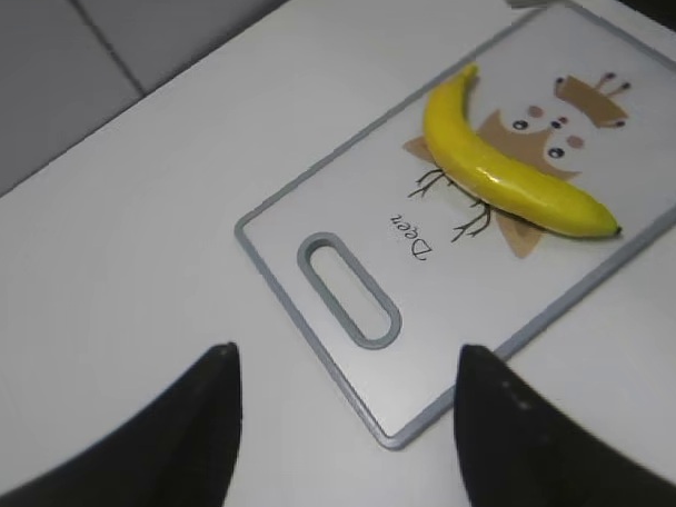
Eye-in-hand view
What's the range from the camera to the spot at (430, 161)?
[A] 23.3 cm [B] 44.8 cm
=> [B] 44.8 cm
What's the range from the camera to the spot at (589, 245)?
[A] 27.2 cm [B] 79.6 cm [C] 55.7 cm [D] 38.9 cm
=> [D] 38.9 cm
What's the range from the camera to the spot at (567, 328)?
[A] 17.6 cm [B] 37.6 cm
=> [B] 37.6 cm
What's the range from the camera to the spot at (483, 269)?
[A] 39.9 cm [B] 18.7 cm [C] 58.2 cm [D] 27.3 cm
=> [A] 39.9 cm
